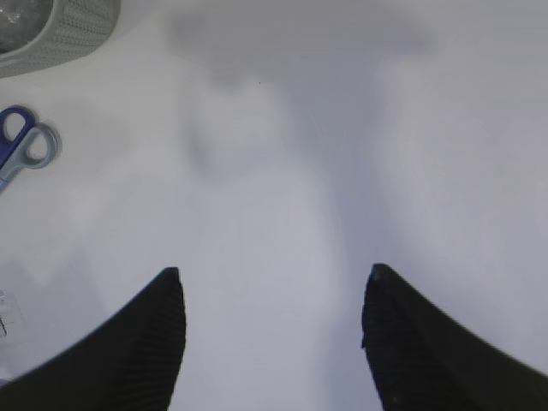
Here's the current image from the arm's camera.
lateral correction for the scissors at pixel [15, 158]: Left
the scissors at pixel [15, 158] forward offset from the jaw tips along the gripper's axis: 21 cm
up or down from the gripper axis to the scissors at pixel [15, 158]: Down
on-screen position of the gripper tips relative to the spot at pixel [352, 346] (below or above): Above
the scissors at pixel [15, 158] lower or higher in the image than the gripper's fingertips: Higher
